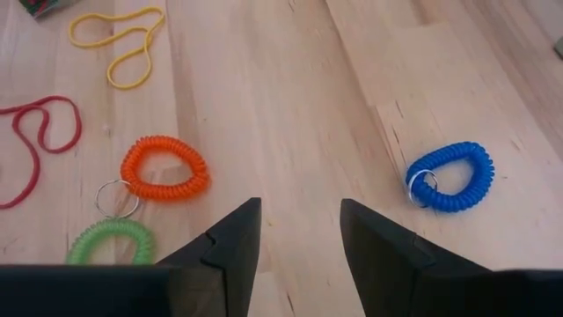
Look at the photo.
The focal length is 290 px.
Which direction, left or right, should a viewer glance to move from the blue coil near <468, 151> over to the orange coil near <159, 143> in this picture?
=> Left
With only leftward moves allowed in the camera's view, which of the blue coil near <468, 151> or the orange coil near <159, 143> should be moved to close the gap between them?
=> The blue coil
